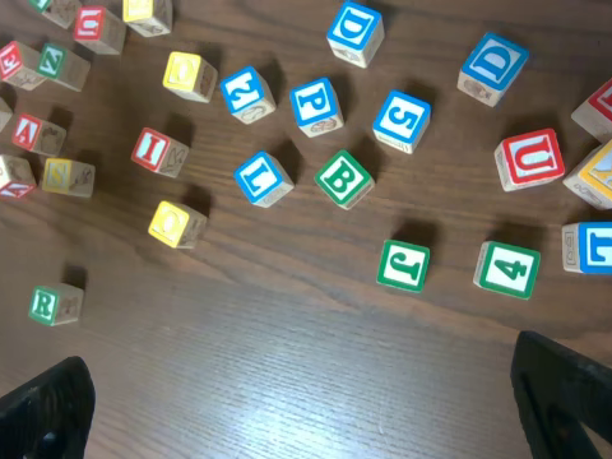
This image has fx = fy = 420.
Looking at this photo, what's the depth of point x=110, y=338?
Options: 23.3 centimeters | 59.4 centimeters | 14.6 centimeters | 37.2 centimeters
37.2 centimeters
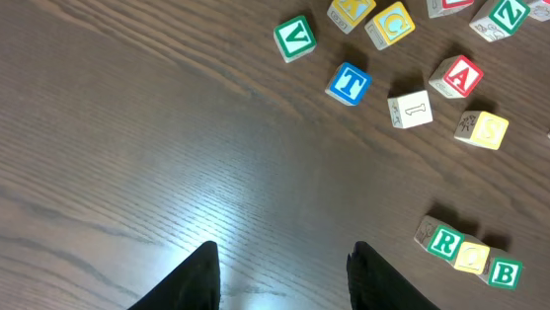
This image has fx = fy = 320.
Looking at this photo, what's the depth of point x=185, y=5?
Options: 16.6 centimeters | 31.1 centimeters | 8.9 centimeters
31.1 centimeters
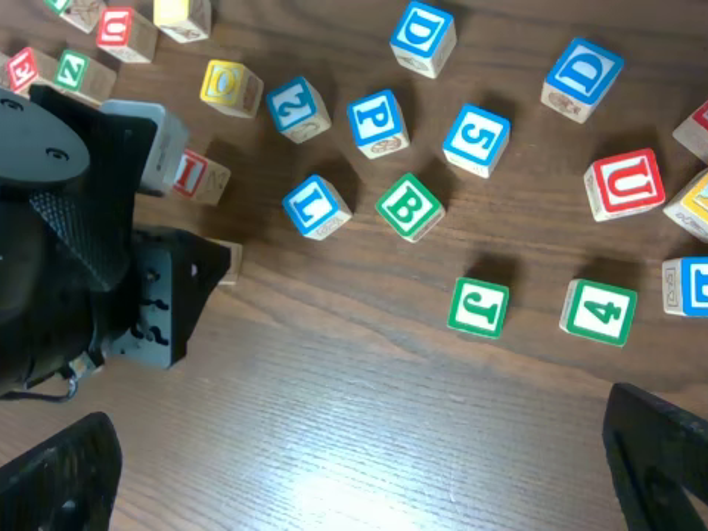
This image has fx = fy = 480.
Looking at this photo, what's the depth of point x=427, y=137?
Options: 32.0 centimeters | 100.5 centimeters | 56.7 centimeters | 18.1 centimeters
32.0 centimeters
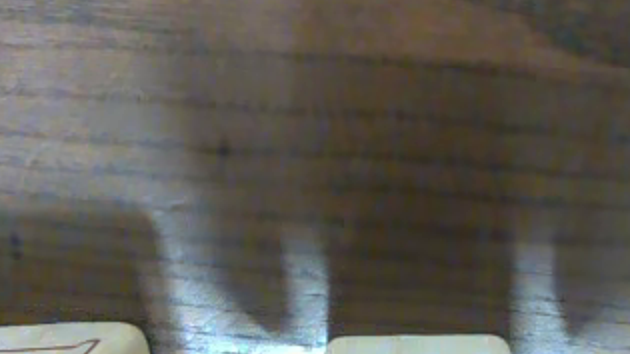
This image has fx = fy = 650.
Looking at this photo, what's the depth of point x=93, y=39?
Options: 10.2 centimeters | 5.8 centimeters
10.2 centimeters
